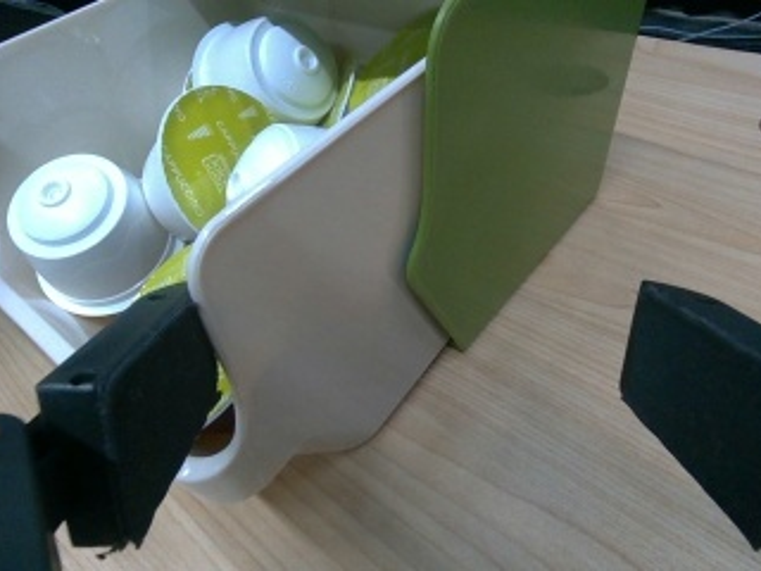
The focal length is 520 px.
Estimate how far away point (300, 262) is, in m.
0.089
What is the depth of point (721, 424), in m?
0.075
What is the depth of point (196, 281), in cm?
7.5
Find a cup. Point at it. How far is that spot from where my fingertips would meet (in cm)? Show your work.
Where the fingertips would meet: pixel (408, 315), depth ≈ 11.2 cm
Cup: pixel (86, 231), depth ≈ 15.8 cm
Forward = object depth - fingertip depth = 15.8 - 11.2 = 4.6 cm
Right of the fingertips ≈ -9.5 cm
Down from the fingertips ≈ -2.3 cm
Total distance = √(forward² + right² + down²) = √(4.6² + (-9.5)² + (-2.3)²) = 10.8 cm
